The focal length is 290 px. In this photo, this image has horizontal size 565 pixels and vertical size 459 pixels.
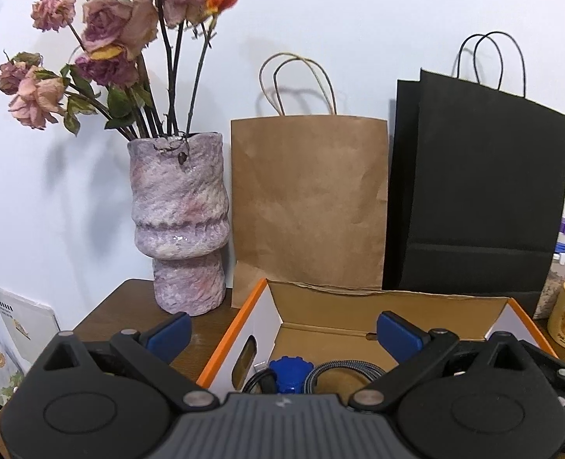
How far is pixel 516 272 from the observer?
0.303m

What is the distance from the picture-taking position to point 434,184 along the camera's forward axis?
293 mm

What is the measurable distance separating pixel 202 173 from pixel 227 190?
8.9 centimetres

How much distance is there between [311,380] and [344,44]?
427 millimetres

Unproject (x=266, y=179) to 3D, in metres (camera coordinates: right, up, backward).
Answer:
(-0.021, 0.066, -0.375)

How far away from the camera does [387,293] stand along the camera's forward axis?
0.323 meters

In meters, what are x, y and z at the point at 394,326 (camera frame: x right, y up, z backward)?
(0.049, -0.042, -0.115)

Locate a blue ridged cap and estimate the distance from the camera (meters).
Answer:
[288, 371], 0.267 meters

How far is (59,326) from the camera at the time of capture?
611mm

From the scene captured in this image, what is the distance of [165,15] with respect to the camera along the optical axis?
7.98 inches

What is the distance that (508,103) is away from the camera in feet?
0.824

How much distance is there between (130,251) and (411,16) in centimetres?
62.7

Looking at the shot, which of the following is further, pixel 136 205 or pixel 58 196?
pixel 58 196

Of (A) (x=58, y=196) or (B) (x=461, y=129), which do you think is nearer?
(B) (x=461, y=129)

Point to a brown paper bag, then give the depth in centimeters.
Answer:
[309,204], 36.2 centimeters

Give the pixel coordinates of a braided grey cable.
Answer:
(345,369)

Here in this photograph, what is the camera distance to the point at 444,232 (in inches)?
12.02

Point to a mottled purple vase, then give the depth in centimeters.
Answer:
(179, 219), 32.4 centimeters

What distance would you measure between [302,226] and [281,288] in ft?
0.269

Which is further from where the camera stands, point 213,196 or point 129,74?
point 213,196

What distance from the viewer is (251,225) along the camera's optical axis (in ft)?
1.296
